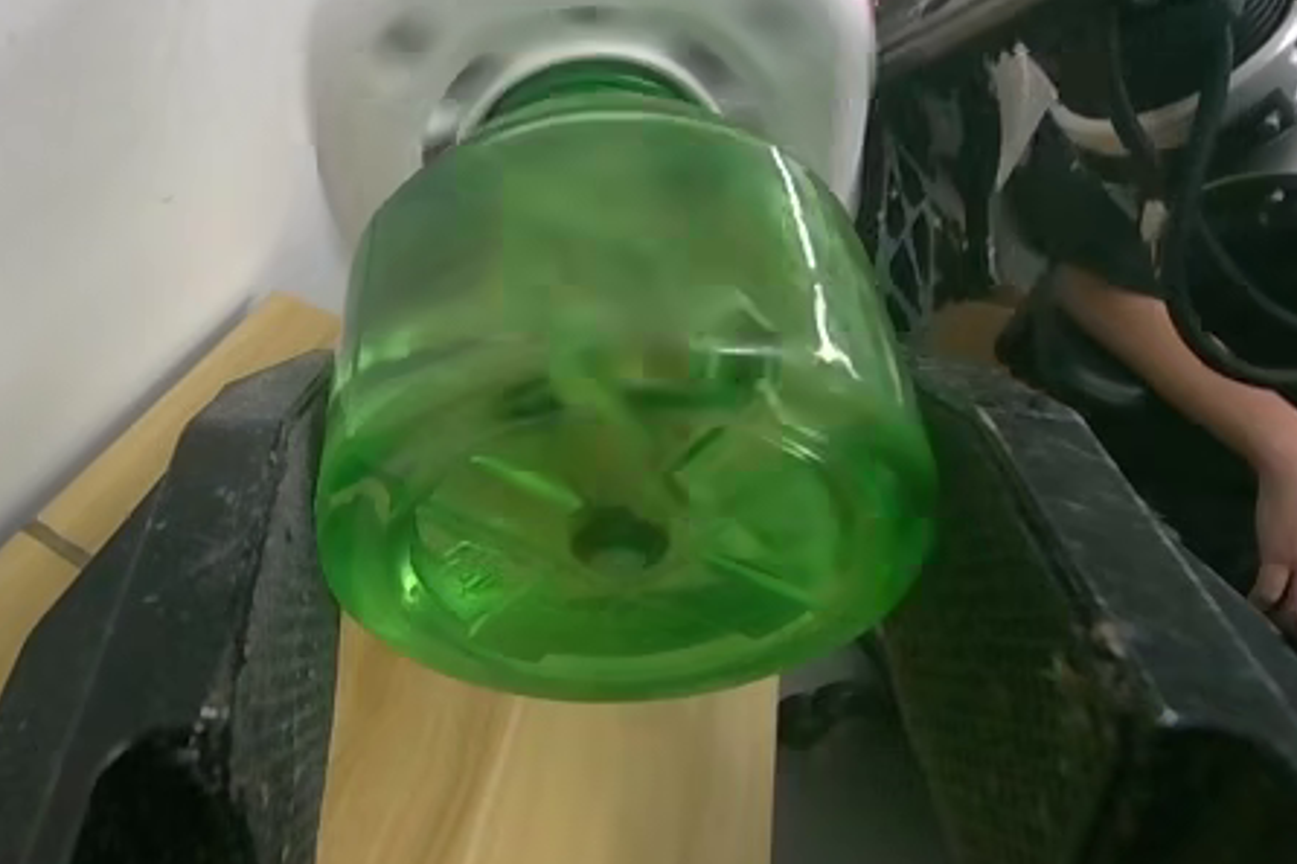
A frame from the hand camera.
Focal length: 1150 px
[INFO] the green translucent plastic bottle @ [629, 466] width across: 3.9 centimetres.
[INFO] the green translucent plastic bottle @ [629, 466] depth: 7.4 centimetres.
